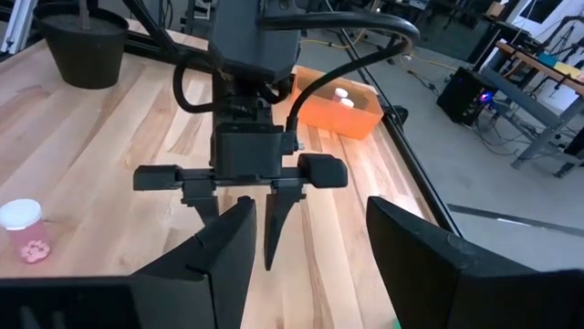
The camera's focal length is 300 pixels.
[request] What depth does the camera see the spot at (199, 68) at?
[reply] 63.7 cm
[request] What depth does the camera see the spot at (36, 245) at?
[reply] 25.6 cm
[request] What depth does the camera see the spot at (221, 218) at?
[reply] 8.7 cm
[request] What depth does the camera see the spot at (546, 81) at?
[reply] 291.3 cm
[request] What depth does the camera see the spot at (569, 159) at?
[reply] 286.4 cm
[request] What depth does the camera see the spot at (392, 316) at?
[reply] 33.2 cm
